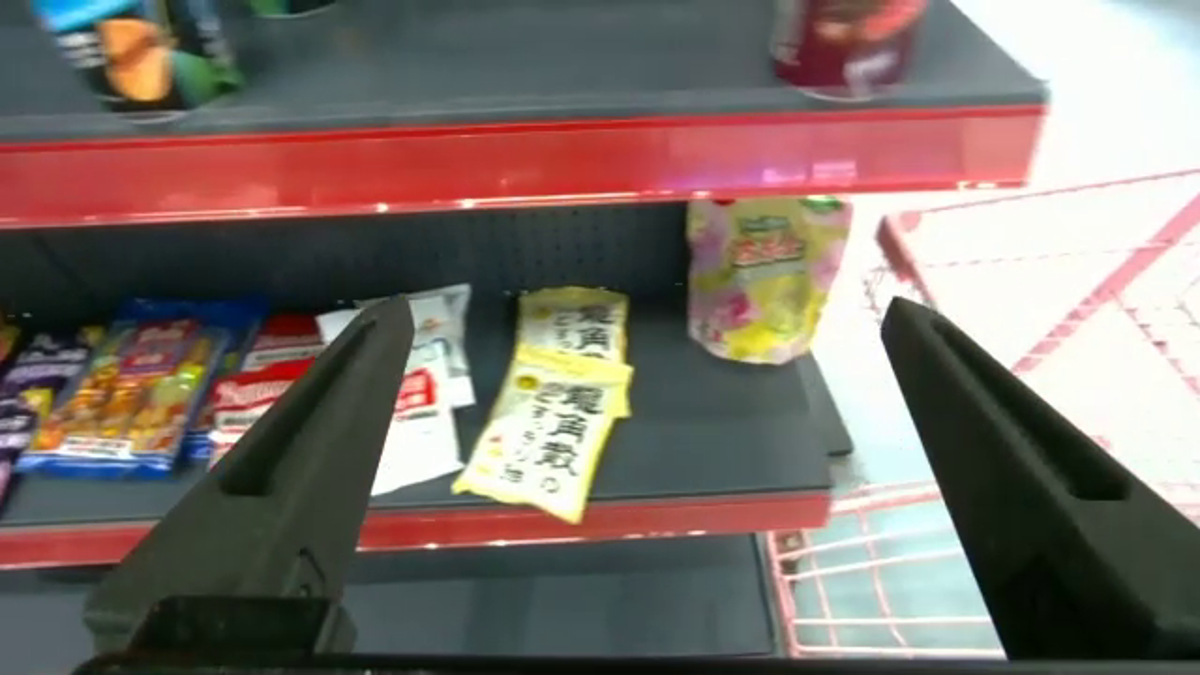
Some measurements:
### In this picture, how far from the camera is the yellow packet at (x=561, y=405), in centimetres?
approx. 65.5 cm

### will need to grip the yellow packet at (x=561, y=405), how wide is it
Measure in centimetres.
approx. 12.2 cm

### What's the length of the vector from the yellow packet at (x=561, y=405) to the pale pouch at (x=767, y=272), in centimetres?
approx. 26.1 cm

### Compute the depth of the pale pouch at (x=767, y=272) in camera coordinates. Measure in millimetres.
approx. 660 mm

